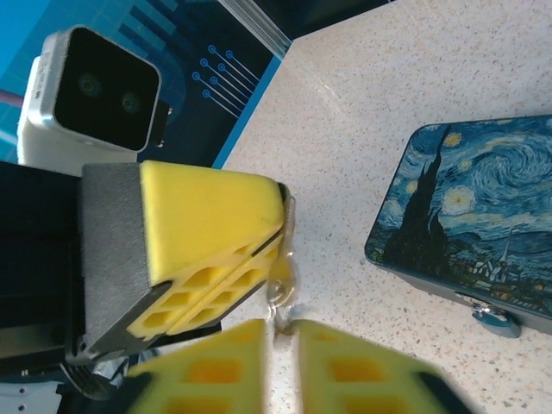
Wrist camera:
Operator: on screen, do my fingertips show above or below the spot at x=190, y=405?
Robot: Above
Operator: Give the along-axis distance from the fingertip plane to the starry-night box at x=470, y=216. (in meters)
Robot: 0.132 metres
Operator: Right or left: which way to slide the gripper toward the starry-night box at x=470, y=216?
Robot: Right
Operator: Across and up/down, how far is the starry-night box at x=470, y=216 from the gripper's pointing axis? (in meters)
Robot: 0.128 metres right, 0.031 metres down
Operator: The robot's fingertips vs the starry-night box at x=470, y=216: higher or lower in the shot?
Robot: Lower
